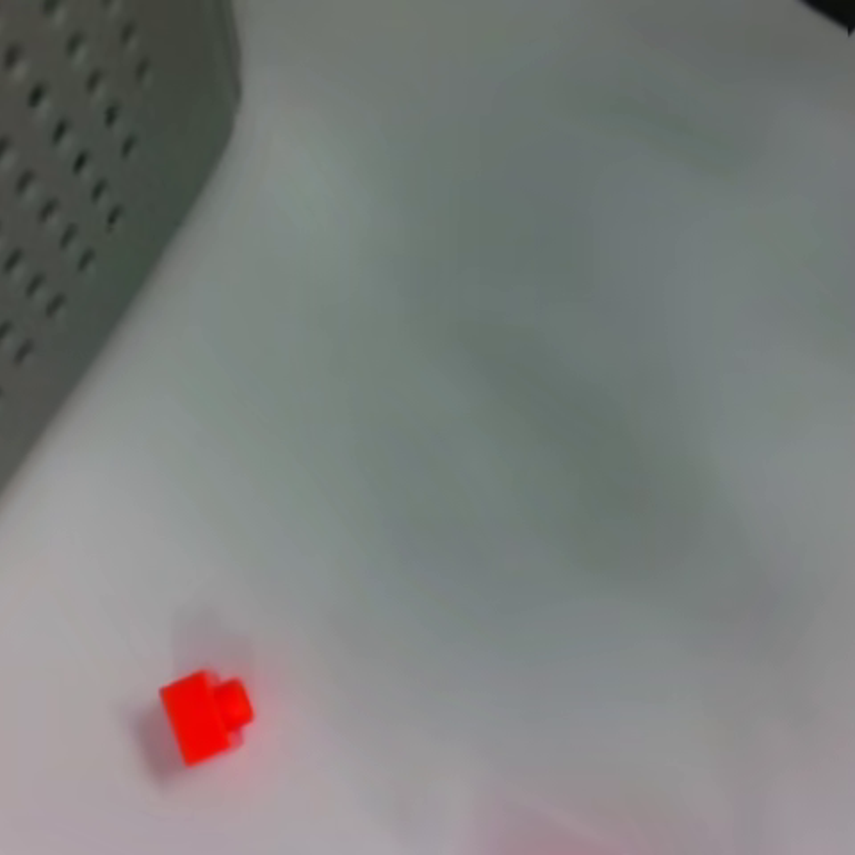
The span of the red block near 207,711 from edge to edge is 16 millimetres.
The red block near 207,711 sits 212 millimetres from the camera.
